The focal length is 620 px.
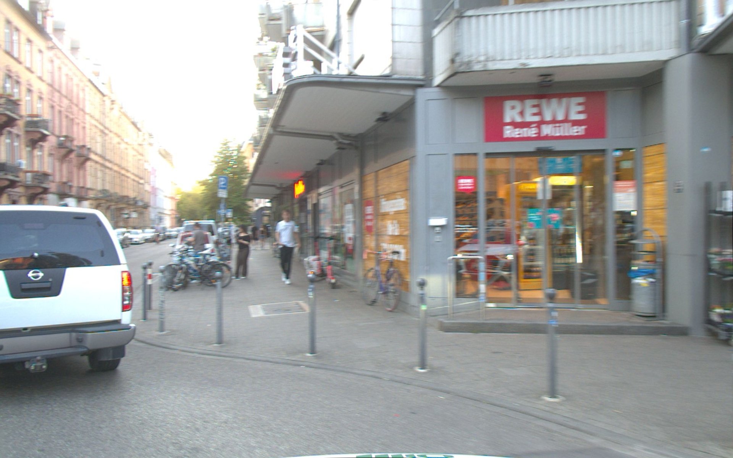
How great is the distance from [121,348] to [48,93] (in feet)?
157

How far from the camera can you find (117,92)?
76.2 metres

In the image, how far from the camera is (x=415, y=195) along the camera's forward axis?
9.99m

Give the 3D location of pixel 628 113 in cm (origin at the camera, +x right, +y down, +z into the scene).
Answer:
(378, -158, 911)

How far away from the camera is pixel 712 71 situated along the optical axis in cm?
785

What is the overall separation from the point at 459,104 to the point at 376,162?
3.23 meters

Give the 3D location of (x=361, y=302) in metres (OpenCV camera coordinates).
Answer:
(-0.21, 1.38, 11.61)

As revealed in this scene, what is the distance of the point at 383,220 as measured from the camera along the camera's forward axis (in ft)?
39.6

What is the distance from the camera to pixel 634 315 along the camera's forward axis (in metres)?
8.36

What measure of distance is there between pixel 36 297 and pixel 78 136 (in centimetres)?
5709

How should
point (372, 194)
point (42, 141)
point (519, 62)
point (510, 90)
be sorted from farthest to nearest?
point (42, 141) → point (372, 194) → point (510, 90) → point (519, 62)

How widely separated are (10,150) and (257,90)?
16.1 metres

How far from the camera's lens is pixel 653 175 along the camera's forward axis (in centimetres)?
887

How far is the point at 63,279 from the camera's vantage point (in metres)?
5.61

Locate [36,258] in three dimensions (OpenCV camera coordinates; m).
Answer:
(-3.06, 0.29, 5.62)

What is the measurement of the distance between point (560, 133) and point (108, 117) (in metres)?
69.9

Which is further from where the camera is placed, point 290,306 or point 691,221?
point 290,306

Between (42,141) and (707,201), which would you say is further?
(42,141)

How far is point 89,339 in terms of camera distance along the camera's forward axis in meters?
5.69

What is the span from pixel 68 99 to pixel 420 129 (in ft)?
169

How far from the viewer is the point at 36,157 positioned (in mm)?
44121

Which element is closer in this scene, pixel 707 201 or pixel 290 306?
pixel 707 201

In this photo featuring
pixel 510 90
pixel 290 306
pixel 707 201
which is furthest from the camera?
pixel 290 306
